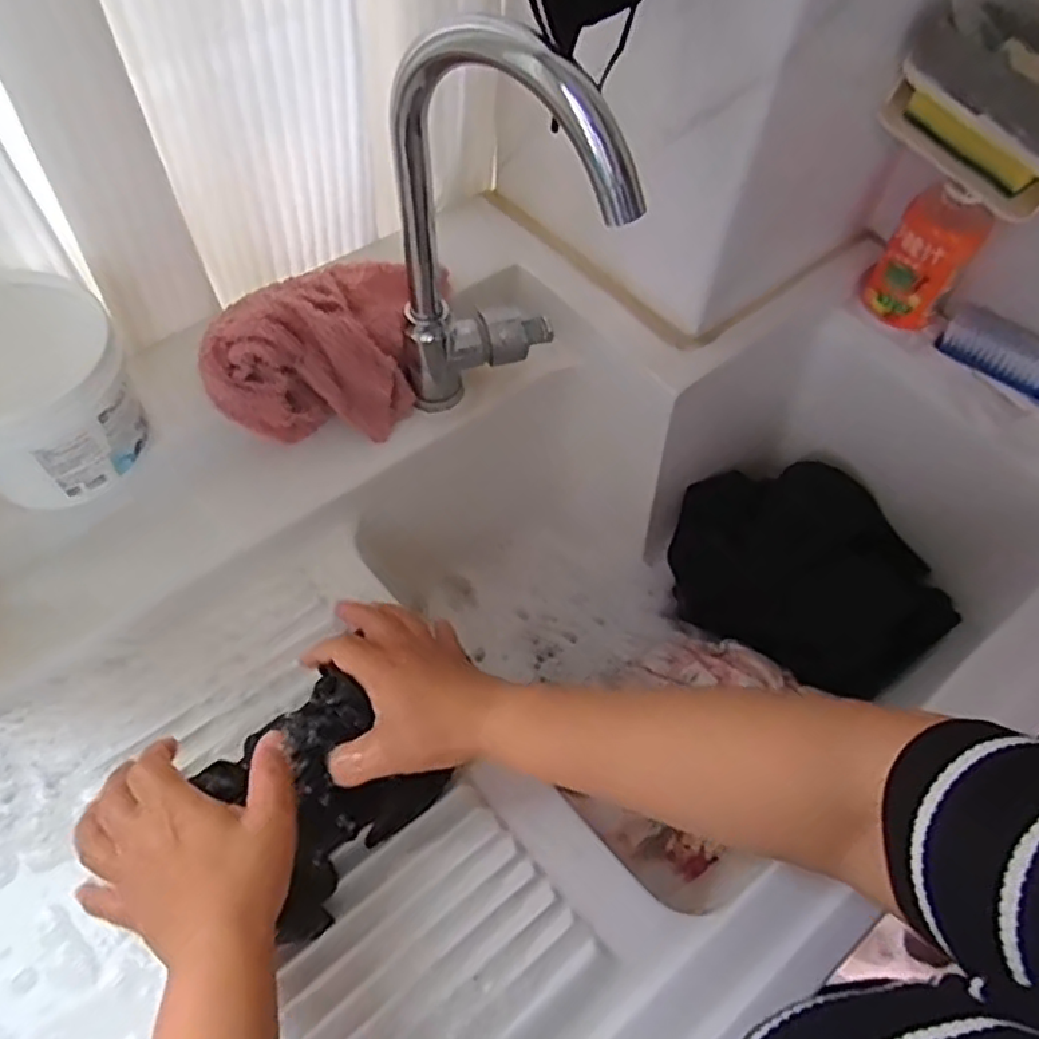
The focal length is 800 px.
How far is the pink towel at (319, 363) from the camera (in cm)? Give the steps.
Edge pixels: (198, 358), (405, 358)
Actual size ~ 16.1 cm
Size in pixels = 405 - 198 = 207 px
Depth = focal length * actual size / size in pixels = 800 * 16.1 / 207 = 62.2 cm
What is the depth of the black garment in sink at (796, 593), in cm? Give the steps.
Edge pixels: (685, 491), (951, 631)
Actual size ~ 27.2 cm
Size in pixels = sqrt((951 - 685)**2 + (631 - 491)**2) = 301 px
Depth = focal length * actual size / size in pixels = 800 * 27.2 / 301 = 72.3 cm
